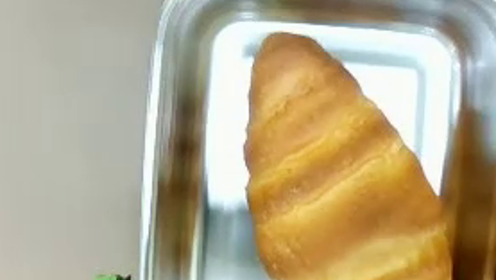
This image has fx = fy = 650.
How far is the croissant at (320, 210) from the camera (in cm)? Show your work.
True span ≈ 6.4 cm
Edges: (254, 225), (430, 188)
Span in the image = √((430 − 254)² + (225 − 188)²) = 180 px
Depth = focal length × true span / span in the image = 650 × 6.4 / 180 = 23.1 cm
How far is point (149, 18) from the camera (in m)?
0.256
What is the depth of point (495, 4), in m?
0.207
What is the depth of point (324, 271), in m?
0.219
